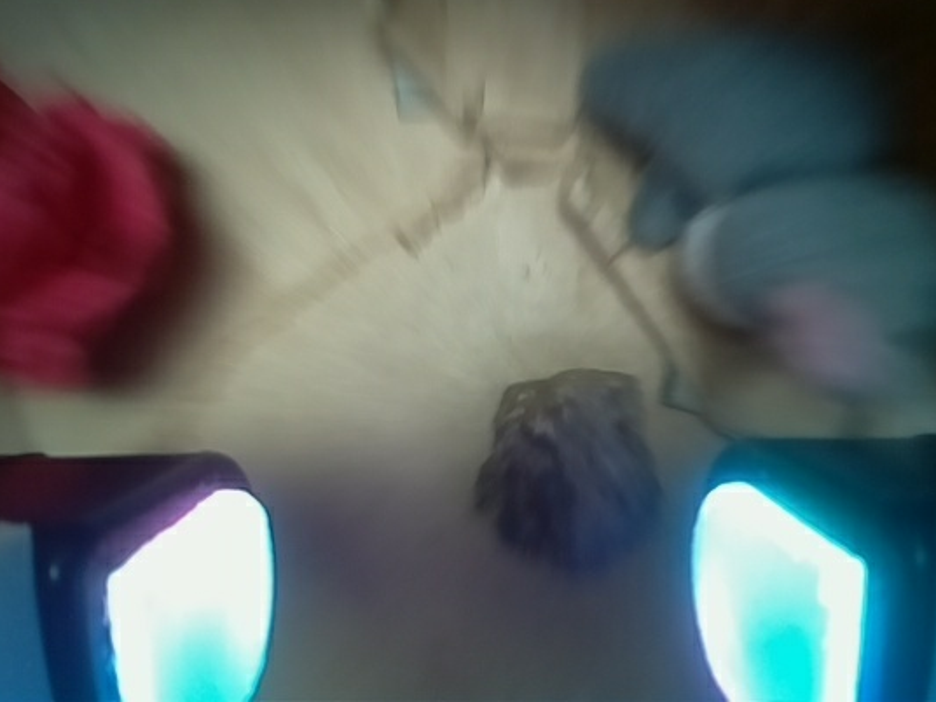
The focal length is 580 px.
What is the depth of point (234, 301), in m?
0.106
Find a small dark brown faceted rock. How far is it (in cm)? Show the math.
Pixel: (568, 468)
Edge pixels: (542, 379), (584, 572)
Span in the image = √((584 - 542)² + (572 - 379)²) = 198 px
Physical span ≈ 3.6 cm
Depth = focal length × physical span / span in the image = 580 × 3.6 / 198 = 10.5 cm
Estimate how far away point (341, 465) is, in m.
0.103
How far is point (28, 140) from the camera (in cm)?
8.3
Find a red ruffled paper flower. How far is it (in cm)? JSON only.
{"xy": [46, 273], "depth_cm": 8.4}
